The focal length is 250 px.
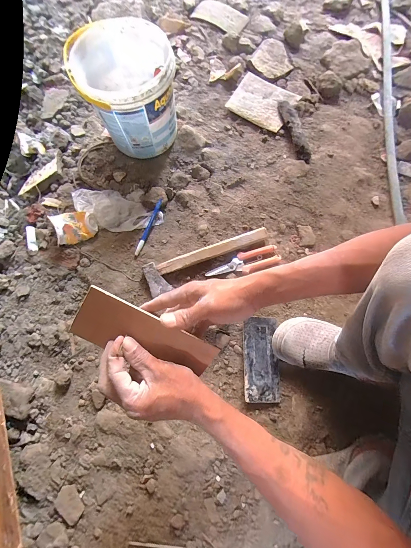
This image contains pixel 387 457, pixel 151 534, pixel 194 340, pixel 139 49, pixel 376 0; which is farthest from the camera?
pixel 376 0

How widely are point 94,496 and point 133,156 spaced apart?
77.2 centimetres

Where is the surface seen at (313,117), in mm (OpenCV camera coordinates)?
(298, -433, 703)

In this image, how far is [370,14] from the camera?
81.5cm

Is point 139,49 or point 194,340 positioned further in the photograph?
point 139,49

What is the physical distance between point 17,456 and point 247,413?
48.2 cm

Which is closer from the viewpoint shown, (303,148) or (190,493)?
(190,493)

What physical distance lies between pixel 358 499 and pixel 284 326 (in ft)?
0.999

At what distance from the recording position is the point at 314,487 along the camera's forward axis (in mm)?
255

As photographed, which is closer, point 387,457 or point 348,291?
point 348,291

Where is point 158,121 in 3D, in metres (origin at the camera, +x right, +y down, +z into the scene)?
(-0.106, -0.345, 0.575)

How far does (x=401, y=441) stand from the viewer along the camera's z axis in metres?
0.388

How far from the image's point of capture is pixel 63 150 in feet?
2.325

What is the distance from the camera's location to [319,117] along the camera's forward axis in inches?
27.69

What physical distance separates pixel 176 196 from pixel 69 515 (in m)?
0.705

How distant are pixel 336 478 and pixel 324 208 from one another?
0.549 metres

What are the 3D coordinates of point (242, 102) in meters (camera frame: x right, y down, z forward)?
(0.102, -0.477, 0.705)

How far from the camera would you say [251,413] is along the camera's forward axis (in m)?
0.525

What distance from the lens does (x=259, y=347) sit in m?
0.546

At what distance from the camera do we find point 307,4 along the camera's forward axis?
0.849 metres

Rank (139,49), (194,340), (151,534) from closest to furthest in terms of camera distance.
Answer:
(194,340), (151,534), (139,49)

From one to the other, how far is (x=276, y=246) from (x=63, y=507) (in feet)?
2.289

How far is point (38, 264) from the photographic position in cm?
61.3
